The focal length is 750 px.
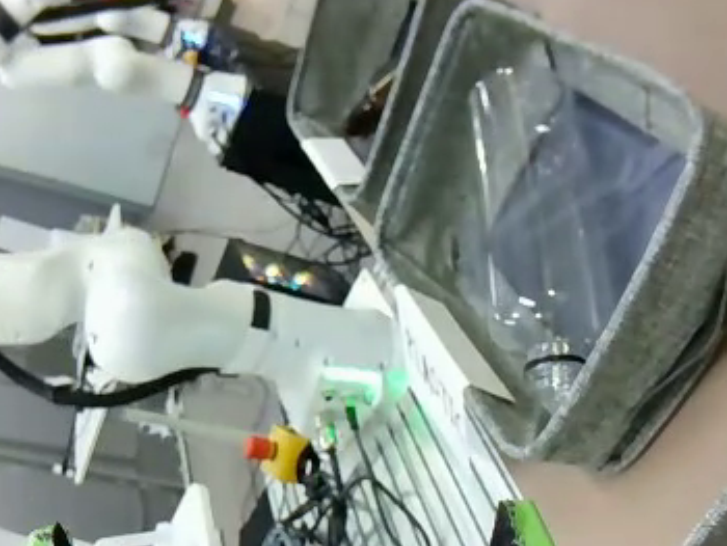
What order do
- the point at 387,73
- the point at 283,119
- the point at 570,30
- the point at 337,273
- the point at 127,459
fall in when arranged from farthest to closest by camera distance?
the point at 127,459 → the point at 337,273 → the point at 283,119 → the point at 387,73 → the point at 570,30

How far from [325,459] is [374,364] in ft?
0.550

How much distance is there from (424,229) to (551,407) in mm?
213

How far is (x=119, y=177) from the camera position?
625.0 cm

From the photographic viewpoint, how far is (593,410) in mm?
398

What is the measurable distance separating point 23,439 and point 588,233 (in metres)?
3.872

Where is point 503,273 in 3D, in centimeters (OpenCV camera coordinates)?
(11.3, -0.1, 60.1)

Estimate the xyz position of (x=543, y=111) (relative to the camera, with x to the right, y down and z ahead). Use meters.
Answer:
(0.145, -0.130, 0.587)

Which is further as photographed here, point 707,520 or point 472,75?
point 472,75

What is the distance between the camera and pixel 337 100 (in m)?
0.885

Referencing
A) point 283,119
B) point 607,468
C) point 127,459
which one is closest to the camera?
point 607,468

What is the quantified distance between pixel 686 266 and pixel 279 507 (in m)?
0.898

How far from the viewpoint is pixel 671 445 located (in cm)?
41.8

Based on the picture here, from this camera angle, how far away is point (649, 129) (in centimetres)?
48.4

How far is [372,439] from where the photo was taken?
97.3 cm

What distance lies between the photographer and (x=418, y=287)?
0.594 meters

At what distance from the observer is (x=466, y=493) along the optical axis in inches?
31.10

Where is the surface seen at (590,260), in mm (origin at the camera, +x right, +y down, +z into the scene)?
(159, -11, 512)

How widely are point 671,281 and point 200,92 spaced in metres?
1.807

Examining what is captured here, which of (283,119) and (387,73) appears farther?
(283,119)

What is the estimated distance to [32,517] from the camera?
3.402m

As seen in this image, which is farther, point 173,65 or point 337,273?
point 337,273

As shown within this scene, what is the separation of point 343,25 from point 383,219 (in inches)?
13.53
